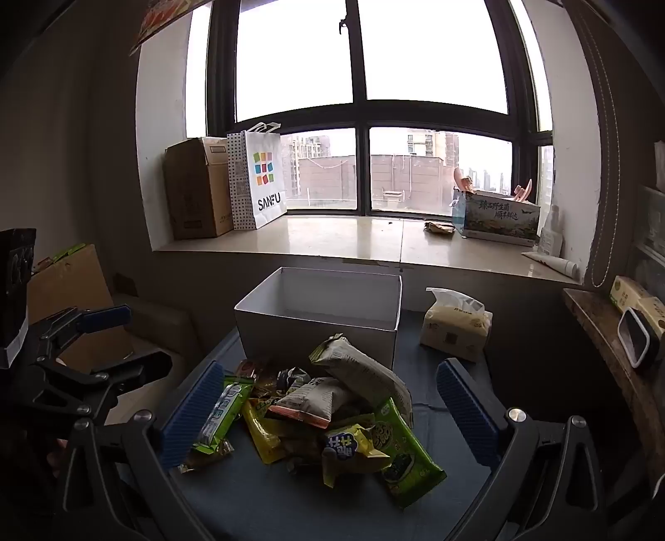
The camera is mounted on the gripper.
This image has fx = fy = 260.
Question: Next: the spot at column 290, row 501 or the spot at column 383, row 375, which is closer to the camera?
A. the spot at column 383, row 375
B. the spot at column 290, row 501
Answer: B. the spot at column 290, row 501

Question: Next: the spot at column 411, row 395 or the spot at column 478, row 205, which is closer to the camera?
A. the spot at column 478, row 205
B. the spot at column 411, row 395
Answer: B. the spot at column 411, row 395

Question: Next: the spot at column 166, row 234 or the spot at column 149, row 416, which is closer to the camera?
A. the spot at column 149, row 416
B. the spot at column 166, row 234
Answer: A. the spot at column 149, row 416

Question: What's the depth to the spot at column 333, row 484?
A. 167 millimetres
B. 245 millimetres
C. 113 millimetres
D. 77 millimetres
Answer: B. 245 millimetres

